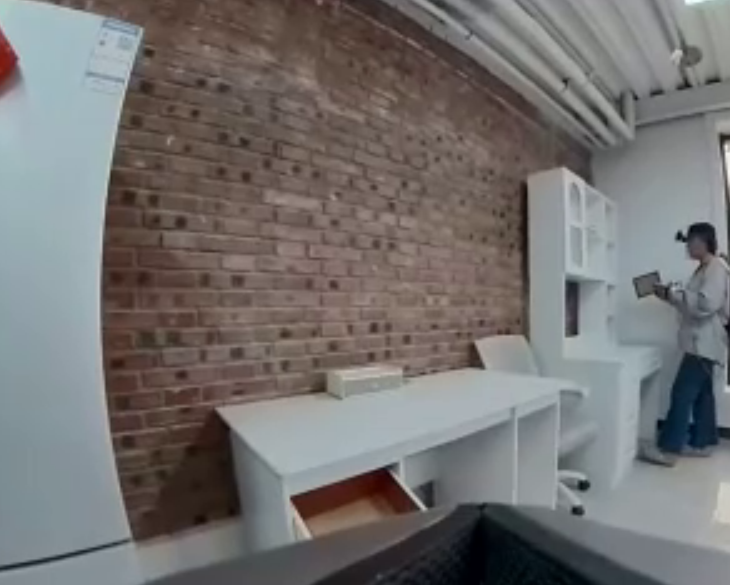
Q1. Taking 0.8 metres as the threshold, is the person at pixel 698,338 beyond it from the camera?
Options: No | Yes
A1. Yes

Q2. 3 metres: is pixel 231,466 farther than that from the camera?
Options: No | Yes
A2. No

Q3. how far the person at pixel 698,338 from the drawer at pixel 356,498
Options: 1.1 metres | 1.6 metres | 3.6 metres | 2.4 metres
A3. 2.4 metres

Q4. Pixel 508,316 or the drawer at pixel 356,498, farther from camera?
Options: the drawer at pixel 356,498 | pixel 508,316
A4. pixel 508,316

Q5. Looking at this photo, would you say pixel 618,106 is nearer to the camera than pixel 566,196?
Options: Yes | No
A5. No

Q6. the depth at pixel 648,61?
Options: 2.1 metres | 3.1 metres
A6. 2.1 metres

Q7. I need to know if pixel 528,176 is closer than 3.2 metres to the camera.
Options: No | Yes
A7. Yes

